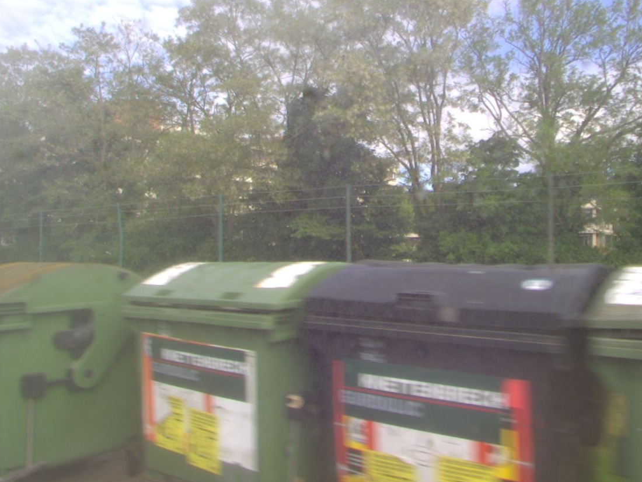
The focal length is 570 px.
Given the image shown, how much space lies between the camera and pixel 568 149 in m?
17.7

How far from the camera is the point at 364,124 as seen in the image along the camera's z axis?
19362mm

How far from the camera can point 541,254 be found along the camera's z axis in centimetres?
1799

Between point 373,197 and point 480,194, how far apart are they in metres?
4.86

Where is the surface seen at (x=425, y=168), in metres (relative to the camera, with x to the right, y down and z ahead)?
(4.19, -2.77, 22.54)

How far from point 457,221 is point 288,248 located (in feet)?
28.5

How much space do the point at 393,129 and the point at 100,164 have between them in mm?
21899

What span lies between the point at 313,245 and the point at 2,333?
72.9ft

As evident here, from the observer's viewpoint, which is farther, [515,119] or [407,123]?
[407,123]

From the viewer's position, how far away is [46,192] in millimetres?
32669

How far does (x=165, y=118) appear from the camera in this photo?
29624mm

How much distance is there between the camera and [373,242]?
2410cm

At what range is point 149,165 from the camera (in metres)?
28.4

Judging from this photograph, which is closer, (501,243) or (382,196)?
(501,243)

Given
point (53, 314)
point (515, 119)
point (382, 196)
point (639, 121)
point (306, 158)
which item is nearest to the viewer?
point (53, 314)

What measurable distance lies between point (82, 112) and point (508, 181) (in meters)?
23.0

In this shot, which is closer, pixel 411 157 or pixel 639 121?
pixel 639 121

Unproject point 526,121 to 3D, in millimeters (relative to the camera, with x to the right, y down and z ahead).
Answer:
(6854, -3815, 18519)

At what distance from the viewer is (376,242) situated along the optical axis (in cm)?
2405

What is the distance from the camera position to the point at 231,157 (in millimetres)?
21248

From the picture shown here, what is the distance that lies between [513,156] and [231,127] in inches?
444

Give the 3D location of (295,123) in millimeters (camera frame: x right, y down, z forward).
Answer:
(-1080, -5006, 25694)

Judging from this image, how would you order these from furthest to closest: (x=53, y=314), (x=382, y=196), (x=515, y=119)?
(x=382, y=196) → (x=515, y=119) → (x=53, y=314)
